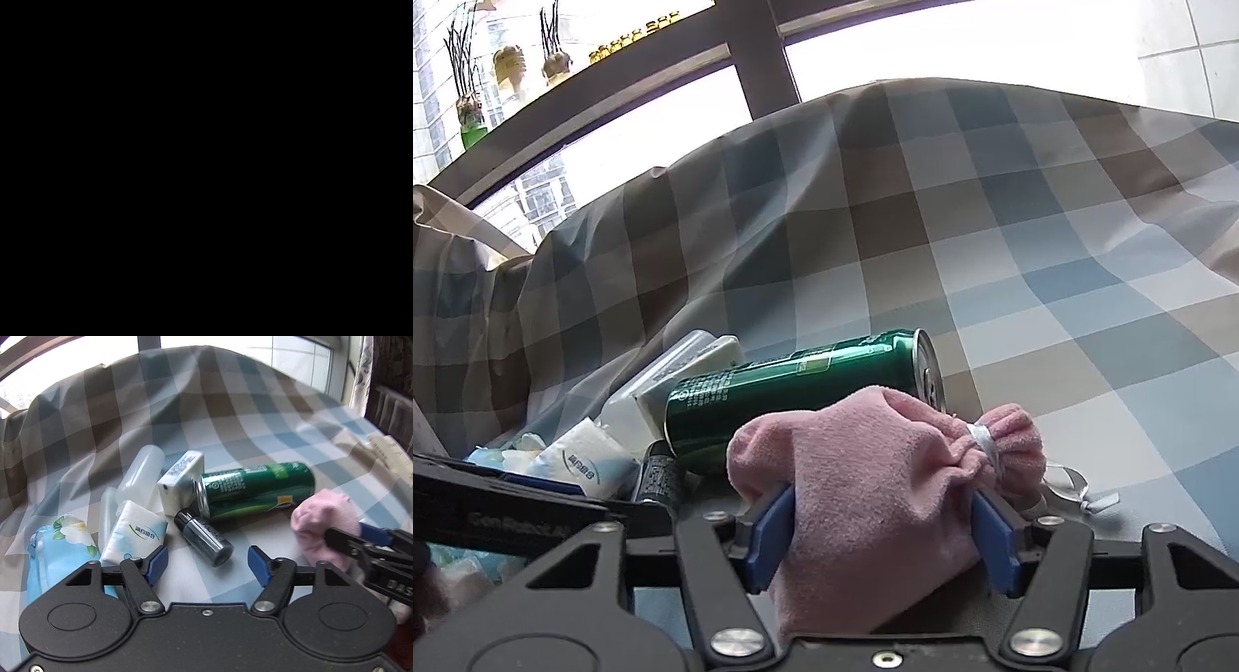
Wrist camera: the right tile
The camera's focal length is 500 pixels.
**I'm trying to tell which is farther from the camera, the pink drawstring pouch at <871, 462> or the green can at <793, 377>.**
The green can.

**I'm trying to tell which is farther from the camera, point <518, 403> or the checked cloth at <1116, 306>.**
Point <518, 403>.

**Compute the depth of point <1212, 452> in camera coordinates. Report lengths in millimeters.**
About 144 millimeters.

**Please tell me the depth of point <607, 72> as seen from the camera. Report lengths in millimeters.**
About 648 millimeters.

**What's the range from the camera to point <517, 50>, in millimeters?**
About 650 millimeters.

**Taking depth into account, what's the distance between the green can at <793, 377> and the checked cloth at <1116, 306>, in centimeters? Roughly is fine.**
About 20 centimeters.

